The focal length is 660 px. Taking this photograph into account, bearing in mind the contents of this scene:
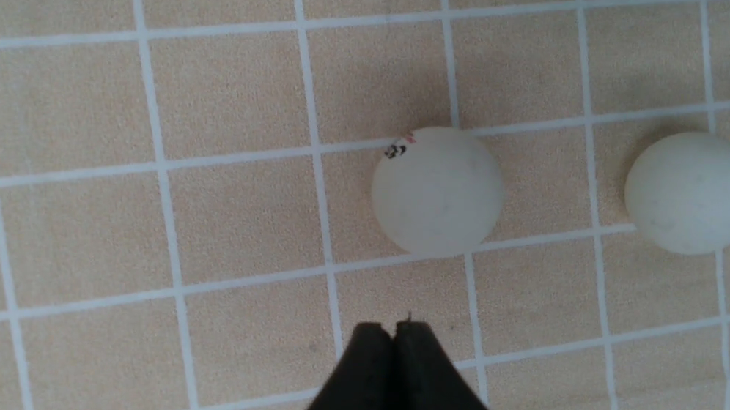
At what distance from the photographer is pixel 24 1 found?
19.2 cm

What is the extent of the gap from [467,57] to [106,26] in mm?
111

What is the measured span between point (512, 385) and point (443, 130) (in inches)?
3.77

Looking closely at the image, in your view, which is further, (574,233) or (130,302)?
(574,233)

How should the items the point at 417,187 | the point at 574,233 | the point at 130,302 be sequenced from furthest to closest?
the point at 574,233
the point at 130,302
the point at 417,187

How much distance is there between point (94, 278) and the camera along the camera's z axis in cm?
20.1

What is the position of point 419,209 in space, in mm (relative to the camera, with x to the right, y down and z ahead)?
(15, 1, 182)

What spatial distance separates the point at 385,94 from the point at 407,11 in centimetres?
2.7

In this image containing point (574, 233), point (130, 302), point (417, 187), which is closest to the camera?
point (417, 187)

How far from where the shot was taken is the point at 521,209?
8.83 inches

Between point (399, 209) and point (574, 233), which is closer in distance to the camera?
point (399, 209)

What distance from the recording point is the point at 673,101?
232 millimetres

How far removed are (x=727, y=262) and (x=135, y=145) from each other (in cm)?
20.9

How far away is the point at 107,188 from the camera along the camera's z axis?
0.655 ft

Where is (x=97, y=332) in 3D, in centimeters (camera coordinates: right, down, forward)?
(-8.1, 3.8, 20.2)

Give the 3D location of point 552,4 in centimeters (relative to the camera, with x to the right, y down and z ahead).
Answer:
(6.3, -6.7, 22.1)

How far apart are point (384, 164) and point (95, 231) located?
0.088 meters

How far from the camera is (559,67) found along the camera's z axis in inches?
8.80

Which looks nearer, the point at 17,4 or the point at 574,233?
the point at 17,4

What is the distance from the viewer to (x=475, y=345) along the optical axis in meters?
0.224

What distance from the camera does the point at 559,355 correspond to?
230 mm

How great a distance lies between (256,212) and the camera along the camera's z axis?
208mm
